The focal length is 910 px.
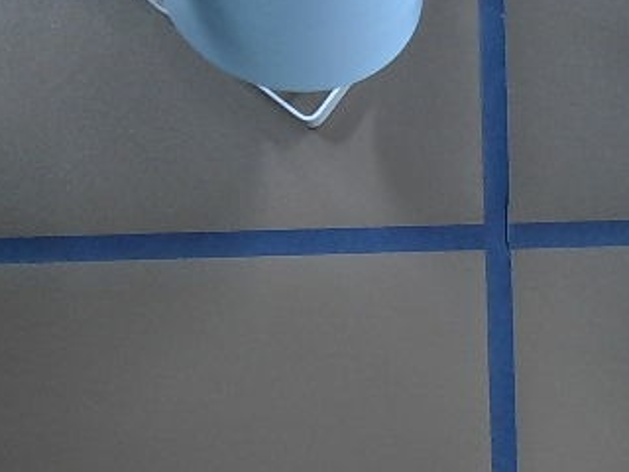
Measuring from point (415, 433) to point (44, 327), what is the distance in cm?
14.6

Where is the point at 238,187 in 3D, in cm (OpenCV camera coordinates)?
(-2.8, -1.8, 35.6)

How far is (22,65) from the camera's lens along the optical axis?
367 mm

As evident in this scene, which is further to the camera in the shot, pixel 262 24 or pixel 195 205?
pixel 195 205

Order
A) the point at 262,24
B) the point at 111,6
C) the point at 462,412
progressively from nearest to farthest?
the point at 262,24, the point at 462,412, the point at 111,6

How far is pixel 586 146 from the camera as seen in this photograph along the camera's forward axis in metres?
0.344

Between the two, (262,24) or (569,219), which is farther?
(569,219)

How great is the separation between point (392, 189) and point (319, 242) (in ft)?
0.113

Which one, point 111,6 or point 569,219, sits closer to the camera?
point 569,219

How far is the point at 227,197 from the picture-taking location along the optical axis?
1.168 ft

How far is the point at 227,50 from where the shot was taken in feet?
0.826

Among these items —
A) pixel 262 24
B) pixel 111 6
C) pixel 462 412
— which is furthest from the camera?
pixel 111 6

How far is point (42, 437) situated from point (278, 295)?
0.340ft

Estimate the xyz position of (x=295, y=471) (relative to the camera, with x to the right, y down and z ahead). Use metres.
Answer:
(-0.007, 0.089, 0.346)

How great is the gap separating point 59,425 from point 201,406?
0.054 m

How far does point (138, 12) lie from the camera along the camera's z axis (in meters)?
0.364

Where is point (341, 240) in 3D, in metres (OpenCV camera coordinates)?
(0.010, 0.002, 0.351)

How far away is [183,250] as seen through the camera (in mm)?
356

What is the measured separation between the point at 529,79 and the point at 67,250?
0.187 meters

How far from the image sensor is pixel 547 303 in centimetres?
34.1

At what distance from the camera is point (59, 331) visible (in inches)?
14.11

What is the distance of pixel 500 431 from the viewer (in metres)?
0.339

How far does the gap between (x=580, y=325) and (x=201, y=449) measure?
5.99 inches
